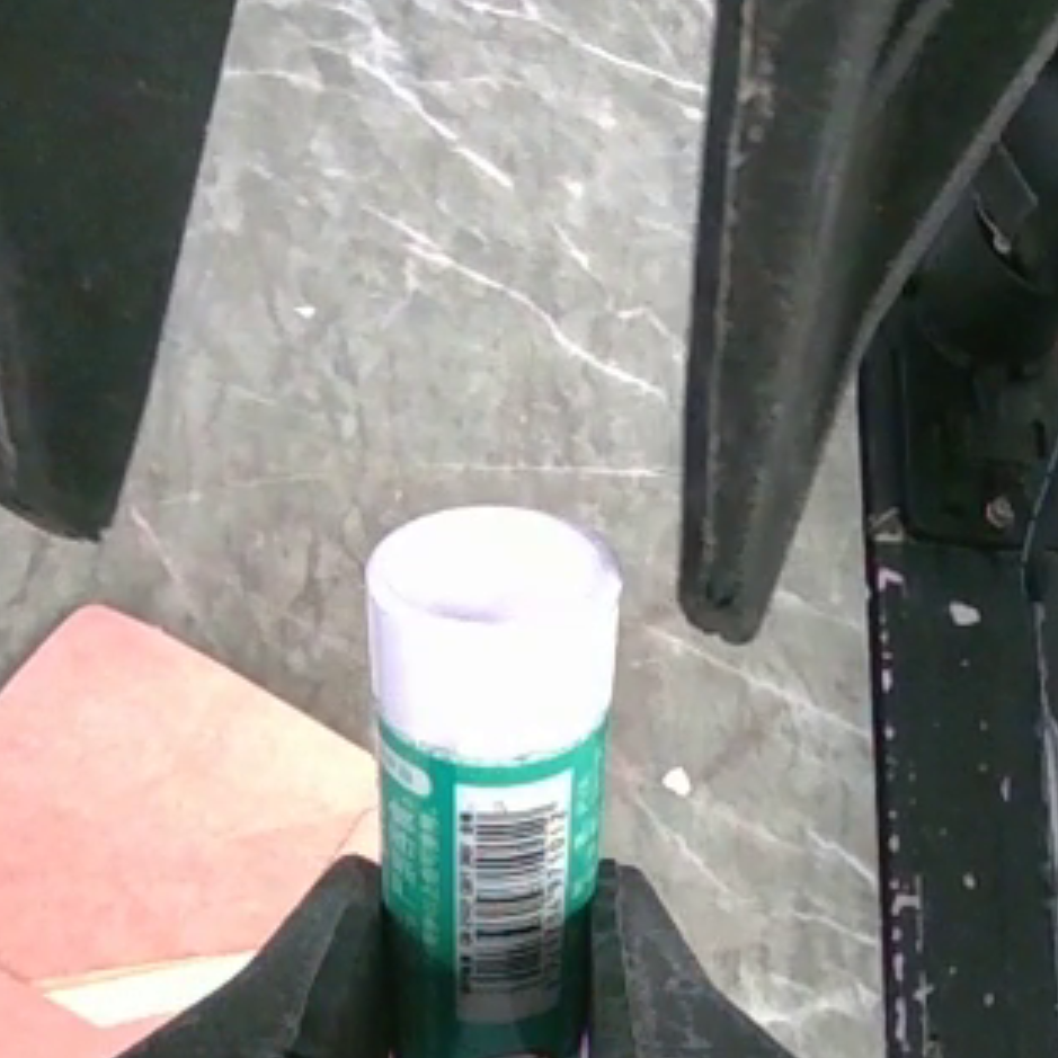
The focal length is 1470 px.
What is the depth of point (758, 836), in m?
0.51
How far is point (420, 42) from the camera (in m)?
0.58
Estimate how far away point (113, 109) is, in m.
0.12
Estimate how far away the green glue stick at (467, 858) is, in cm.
12.2
